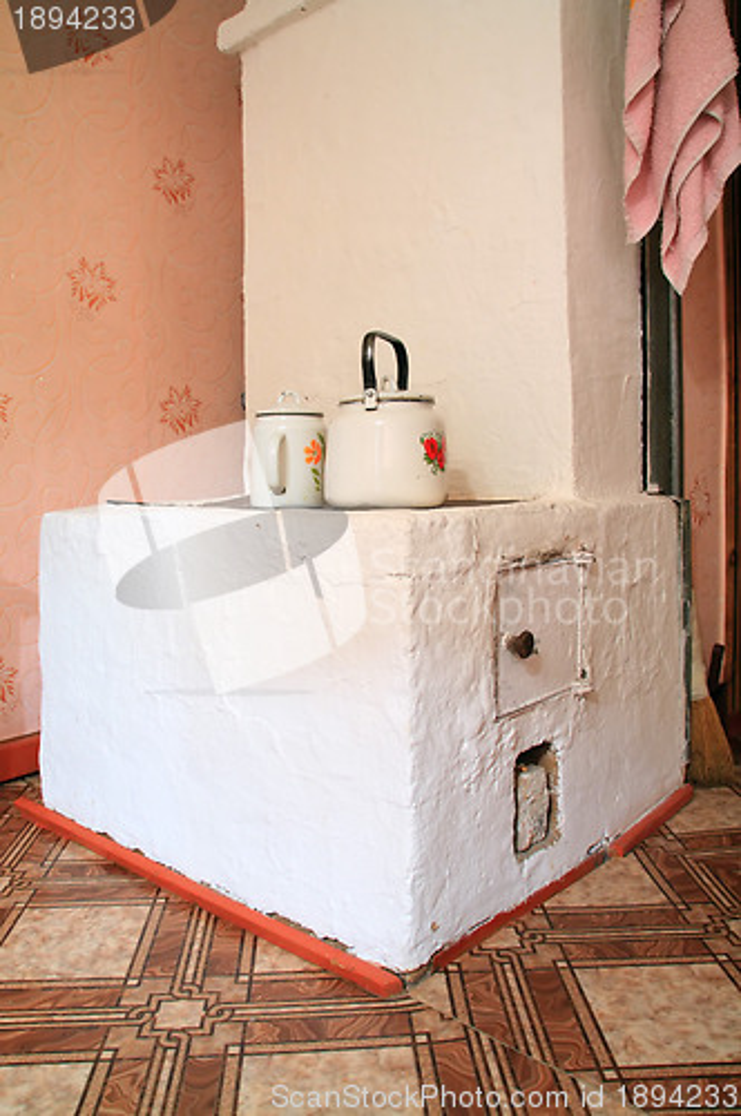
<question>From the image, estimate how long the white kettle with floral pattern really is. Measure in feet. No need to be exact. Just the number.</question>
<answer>1</answer>
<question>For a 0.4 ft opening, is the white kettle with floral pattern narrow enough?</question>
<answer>no</answer>
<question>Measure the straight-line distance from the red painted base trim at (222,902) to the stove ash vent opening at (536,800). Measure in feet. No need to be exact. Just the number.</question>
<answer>2</answer>
